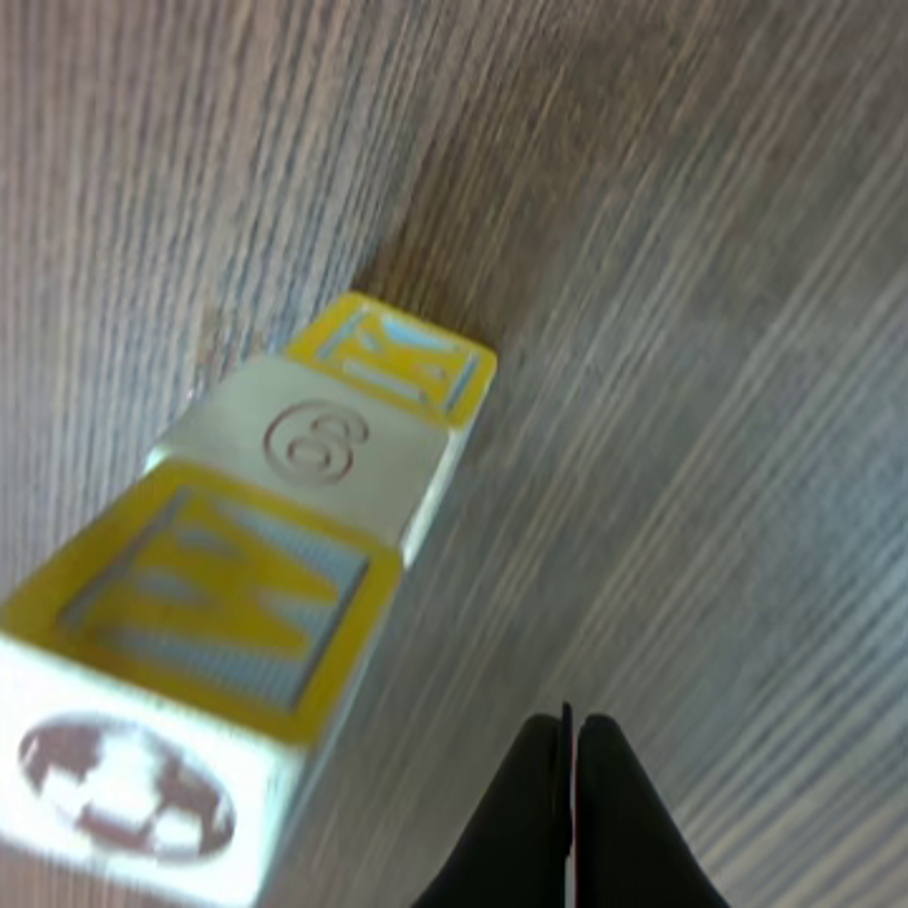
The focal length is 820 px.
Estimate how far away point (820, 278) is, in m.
0.13
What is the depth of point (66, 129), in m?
0.14
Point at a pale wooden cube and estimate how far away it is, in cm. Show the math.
Pixel: (172, 659)
Opposite edges: (4, 610), (330, 746)
Size in pixels = √((330 - 4)² + (746 - 610)²) = 353 px
Actual size ≈ 3.0 cm
Distance from the camera = focal length · actual size / size in pixels = 820 · 3.0 / 353 = 7.0 cm
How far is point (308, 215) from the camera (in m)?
0.14
